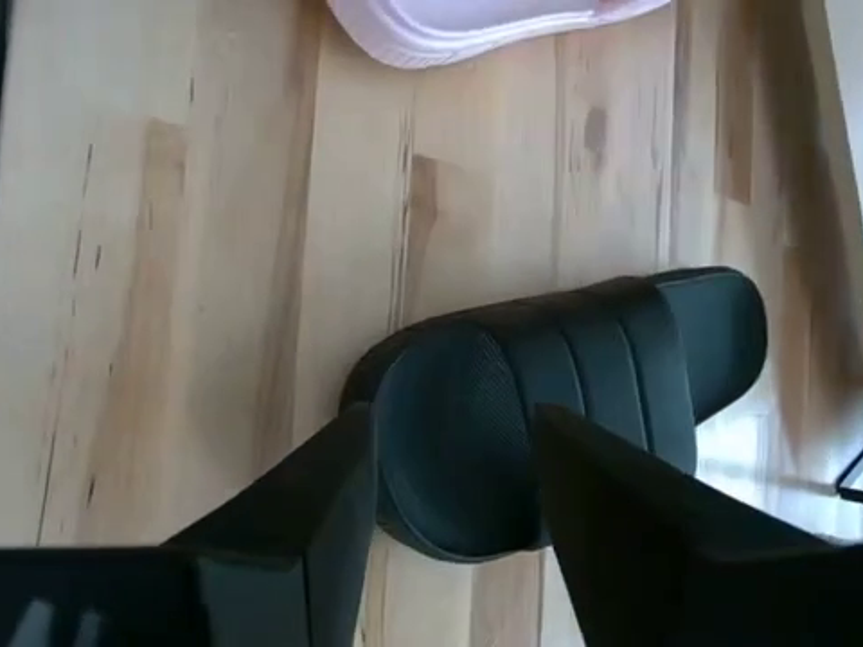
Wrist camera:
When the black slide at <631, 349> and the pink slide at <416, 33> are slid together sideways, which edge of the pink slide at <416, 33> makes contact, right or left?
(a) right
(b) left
(a) right
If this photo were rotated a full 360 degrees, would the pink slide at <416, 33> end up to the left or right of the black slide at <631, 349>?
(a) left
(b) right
(a) left
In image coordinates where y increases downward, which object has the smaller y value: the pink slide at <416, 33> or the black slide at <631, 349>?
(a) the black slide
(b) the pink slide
(b) the pink slide
